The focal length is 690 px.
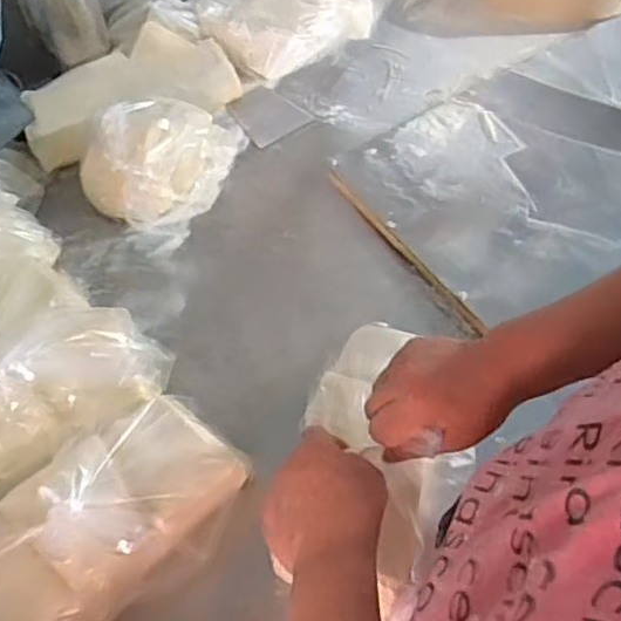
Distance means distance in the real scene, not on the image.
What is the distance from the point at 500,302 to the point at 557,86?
390 mm

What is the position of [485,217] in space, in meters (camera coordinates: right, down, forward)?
(0.205, -0.109, 0.782)

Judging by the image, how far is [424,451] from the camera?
485 mm

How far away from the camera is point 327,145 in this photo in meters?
0.886

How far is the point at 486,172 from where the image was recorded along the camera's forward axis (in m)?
0.822

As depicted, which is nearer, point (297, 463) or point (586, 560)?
point (586, 560)

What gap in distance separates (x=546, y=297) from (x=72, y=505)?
0.489m

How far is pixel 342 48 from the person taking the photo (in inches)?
39.79

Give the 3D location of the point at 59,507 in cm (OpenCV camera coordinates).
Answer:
(-18.0, 14.0, 52.9)

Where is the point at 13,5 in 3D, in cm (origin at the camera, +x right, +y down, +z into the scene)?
(-36.9, -38.2, 84.9)

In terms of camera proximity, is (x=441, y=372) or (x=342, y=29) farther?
(x=342, y=29)

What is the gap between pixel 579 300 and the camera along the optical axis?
47.6 centimetres

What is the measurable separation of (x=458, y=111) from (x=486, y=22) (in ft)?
0.871

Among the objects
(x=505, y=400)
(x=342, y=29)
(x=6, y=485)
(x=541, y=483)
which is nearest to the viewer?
(x=541, y=483)

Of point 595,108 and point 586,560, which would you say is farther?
point 595,108

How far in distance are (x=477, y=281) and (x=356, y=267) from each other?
13.6 cm

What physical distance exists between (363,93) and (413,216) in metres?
0.263

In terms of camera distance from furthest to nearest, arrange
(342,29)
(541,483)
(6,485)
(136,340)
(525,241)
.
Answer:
(342,29) → (525,241) → (136,340) → (6,485) → (541,483)

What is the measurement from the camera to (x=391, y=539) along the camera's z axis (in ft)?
1.698

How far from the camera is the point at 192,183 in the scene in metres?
0.844

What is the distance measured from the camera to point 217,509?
0.576 metres

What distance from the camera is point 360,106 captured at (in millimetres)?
942
